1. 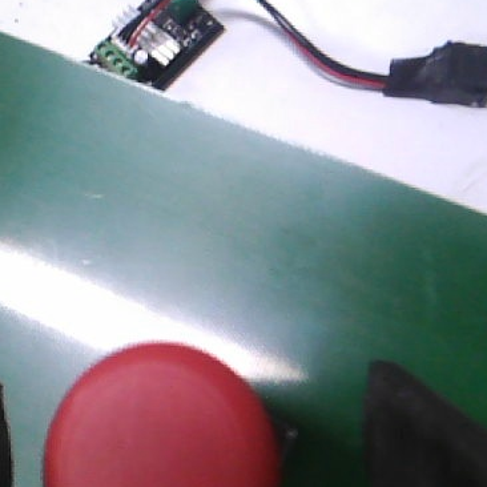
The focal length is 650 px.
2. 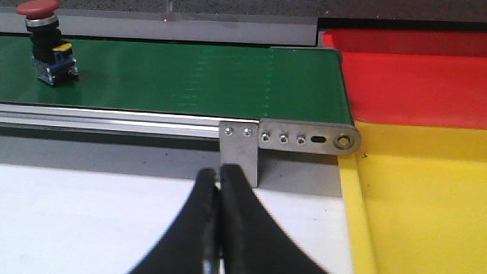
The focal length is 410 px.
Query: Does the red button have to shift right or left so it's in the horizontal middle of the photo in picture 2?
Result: right
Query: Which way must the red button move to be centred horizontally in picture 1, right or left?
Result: right
